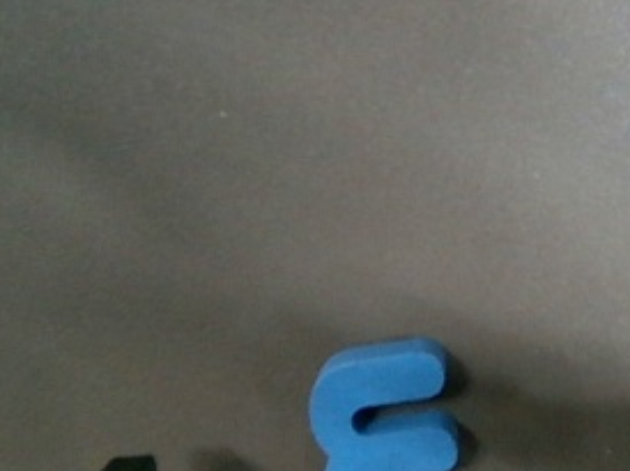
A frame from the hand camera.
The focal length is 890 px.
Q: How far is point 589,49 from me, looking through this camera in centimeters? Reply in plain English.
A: The depth is 14.3 cm.
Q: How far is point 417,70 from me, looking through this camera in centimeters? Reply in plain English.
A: The depth is 15.0 cm.
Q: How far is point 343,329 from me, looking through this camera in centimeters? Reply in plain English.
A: The depth is 16.2 cm.
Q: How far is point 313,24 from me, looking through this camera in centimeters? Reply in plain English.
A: The depth is 15.2 cm.
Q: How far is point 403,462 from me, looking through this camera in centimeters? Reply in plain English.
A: The depth is 15.8 cm.
